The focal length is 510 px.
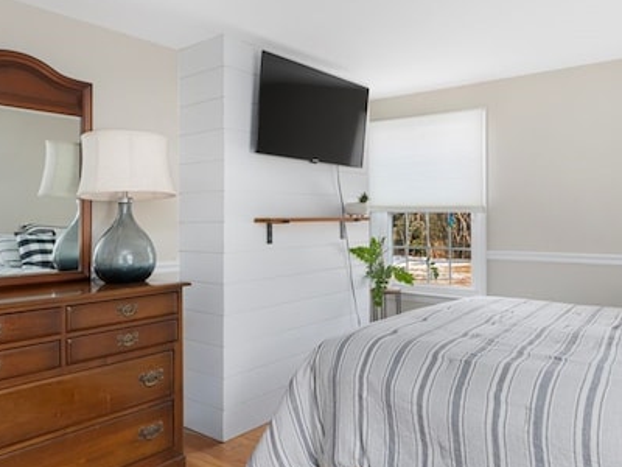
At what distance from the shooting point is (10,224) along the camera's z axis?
2.51m

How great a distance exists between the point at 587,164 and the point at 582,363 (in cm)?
218

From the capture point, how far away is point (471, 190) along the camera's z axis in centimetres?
388

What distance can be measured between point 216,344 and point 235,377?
22cm

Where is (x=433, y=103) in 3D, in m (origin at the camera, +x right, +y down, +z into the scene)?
(1.03, -1.09, 4.11)

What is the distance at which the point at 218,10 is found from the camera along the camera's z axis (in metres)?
2.60

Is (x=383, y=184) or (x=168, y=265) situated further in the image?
(x=383, y=184)

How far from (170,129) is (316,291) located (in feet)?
4.65

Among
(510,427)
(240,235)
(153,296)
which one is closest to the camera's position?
(510,427)

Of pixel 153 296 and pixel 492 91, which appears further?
pixel 492 91

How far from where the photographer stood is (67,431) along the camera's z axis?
2160 millimetres

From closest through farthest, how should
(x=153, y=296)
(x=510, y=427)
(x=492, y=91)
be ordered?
(x=510, y=427), (x=153, y=296), (x=492, y=91)

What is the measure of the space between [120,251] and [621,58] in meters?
3.29

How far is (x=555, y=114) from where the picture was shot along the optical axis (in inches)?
137

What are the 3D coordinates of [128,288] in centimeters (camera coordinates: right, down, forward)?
(-79, 24, 234)

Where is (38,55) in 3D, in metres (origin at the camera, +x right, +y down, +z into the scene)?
(-1.34, -0.89, 2.63)

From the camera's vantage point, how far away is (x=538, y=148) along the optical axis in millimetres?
3562

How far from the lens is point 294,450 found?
2.07 m

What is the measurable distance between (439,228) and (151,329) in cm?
253

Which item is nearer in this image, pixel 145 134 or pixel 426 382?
pixel 426 382

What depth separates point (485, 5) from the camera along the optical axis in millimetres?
2445

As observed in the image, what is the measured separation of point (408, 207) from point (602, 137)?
1593 millimetres

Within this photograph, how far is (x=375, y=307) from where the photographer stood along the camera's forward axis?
4084 millimetres
